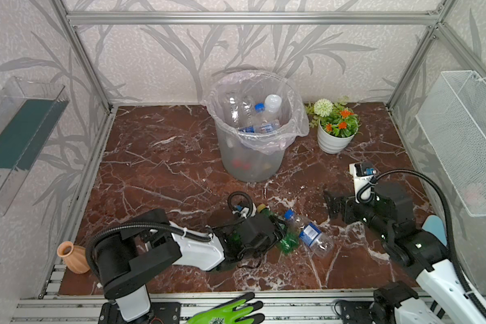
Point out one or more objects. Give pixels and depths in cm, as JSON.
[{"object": "white pot artificial flowers", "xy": [338, 125], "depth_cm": 97.3}, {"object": "aluminium frame rails", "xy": [272, 302], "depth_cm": 78.4}]
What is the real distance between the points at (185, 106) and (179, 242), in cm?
79.5
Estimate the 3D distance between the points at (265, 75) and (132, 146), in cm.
55.6
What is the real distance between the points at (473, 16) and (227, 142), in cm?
78.8
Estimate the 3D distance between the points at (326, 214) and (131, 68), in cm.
86.4
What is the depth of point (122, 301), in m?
0.551
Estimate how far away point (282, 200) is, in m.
0.962
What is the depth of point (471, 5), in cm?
86.4
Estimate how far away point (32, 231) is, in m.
0.833
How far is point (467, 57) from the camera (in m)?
0.840
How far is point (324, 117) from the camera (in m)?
1.023
